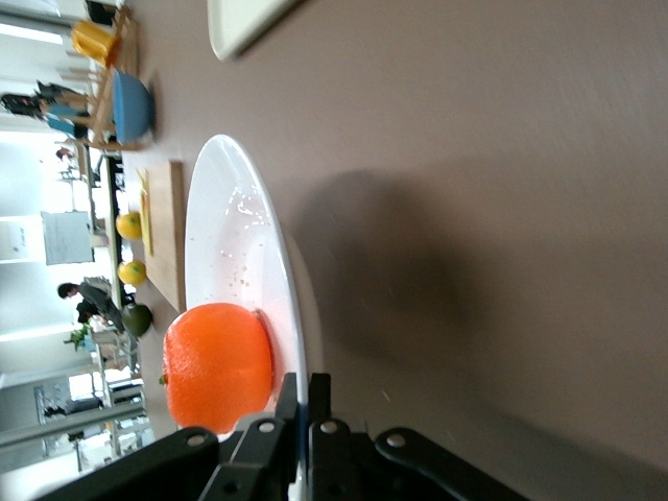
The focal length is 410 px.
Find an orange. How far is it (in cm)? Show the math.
Position in the image: (216, 355)
Endpoints: (163, 367), (271, 367)
Apparent span = 271 - 163 = 108 px
Actual span ≈ 5.8 cm
Depth = focal length × actual span / apparent span = 410 × 5.8 / 108 = 22.0 cm
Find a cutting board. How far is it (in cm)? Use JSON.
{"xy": [165, 266], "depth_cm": 70.3}
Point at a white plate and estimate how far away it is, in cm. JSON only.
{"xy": [237, 261], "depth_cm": 27.4}
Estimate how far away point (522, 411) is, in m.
0.159
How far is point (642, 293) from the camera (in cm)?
12.2
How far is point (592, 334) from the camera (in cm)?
13.5
